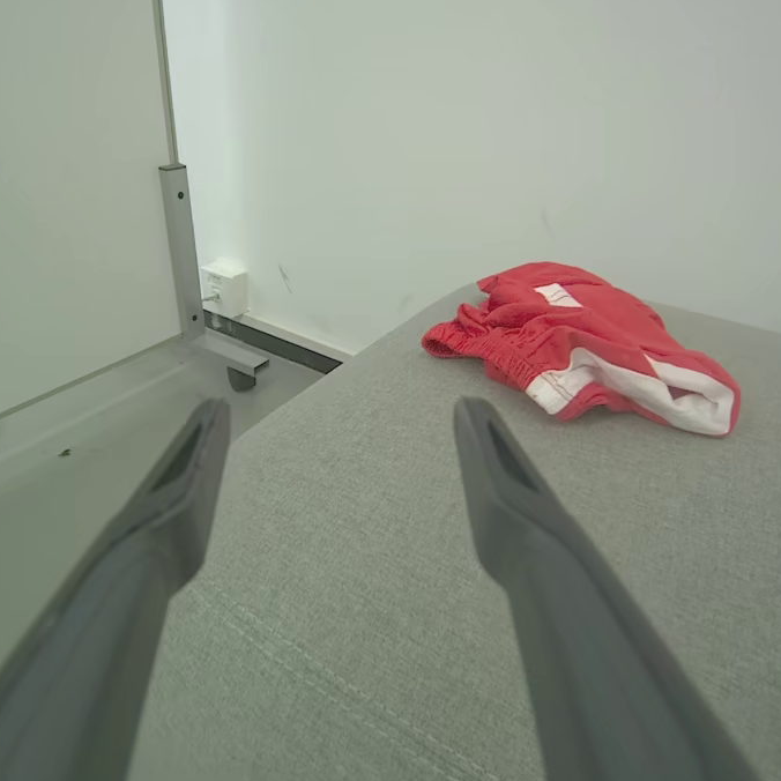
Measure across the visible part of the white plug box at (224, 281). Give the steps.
Real size ≈ 11.1 cm
Edges: (223, 259), (226, 315)
Size in pixels = √((226 - 223)² + (315 - 259)²) = 56 px
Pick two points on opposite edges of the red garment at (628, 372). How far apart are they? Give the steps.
Real size ≈ 17.5 cm
Edges: (485, 300), (733, 425)
Size in pixels = √((733 - 485)² + (425 - 300)²) = 278 px
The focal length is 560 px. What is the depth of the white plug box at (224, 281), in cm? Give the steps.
Distance = focal length × real size / size in pixels = 560 × 11.1 / 56 = 111.0 cm
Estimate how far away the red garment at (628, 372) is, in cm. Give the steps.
Distance = focal length × real size / size in pixels = 560 × 17.5 / 278 = 35.3 cm
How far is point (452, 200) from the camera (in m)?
0.806
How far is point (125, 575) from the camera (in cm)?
7.1
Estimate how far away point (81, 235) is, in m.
0.808
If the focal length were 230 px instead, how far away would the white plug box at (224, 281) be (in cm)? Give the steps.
Distance = focal length × real size / size in pixels = 230 × 11.1 / 56 = 45.6 cm
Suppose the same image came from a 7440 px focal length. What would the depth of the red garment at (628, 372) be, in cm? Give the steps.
Distance = focal length × real size / size in pixels = 7440 × 17.5 / 278 = 468.3 cm
